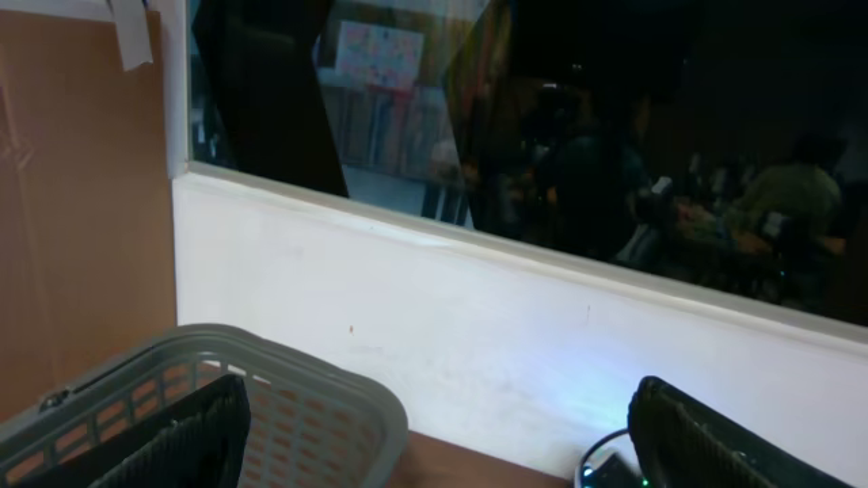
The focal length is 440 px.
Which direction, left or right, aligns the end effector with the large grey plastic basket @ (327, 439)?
left
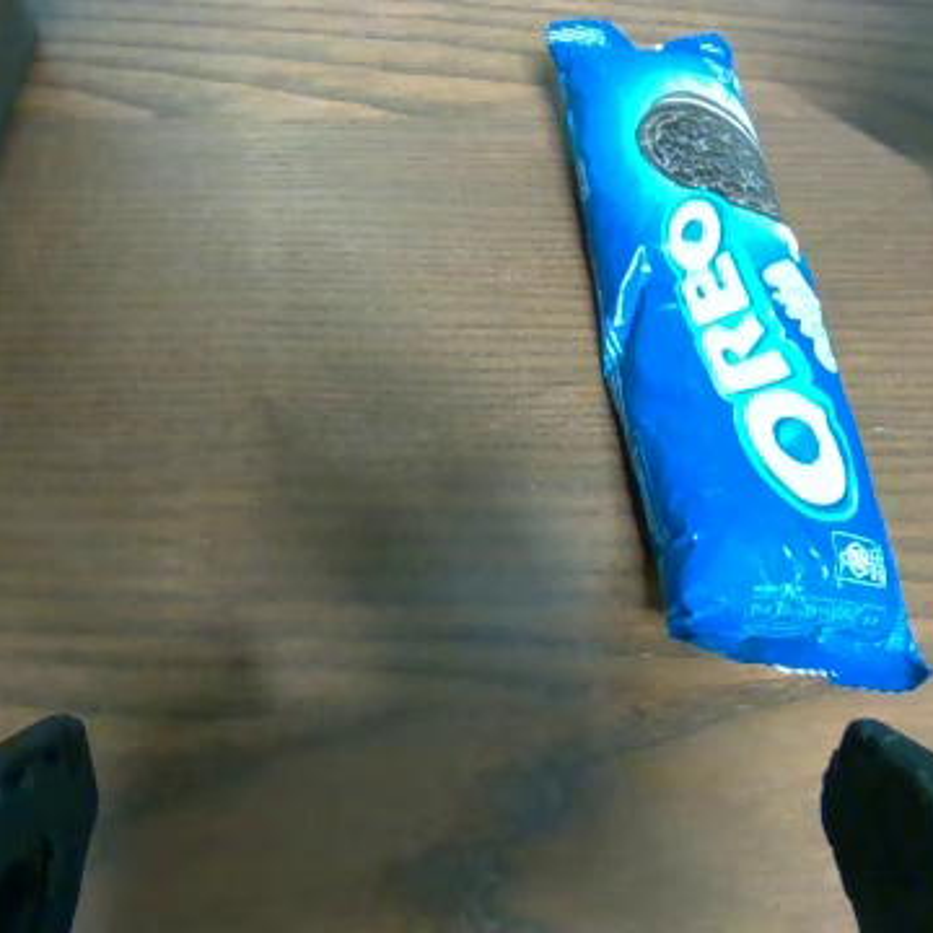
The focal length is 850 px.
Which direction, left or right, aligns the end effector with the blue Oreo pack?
right
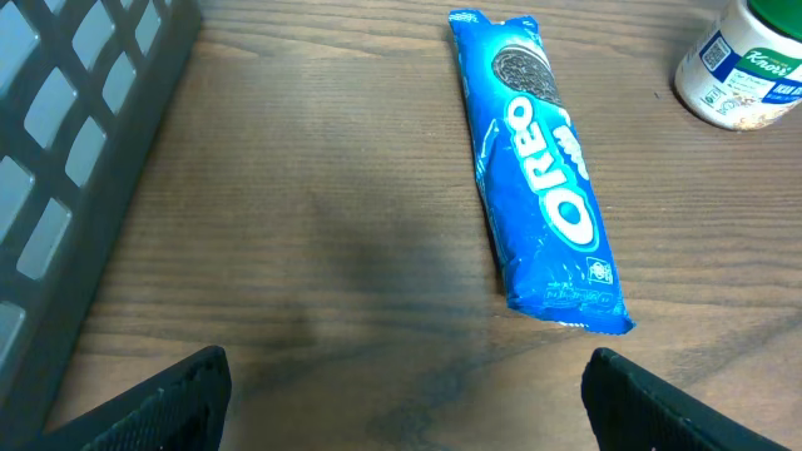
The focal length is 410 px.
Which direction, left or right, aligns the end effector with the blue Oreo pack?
right
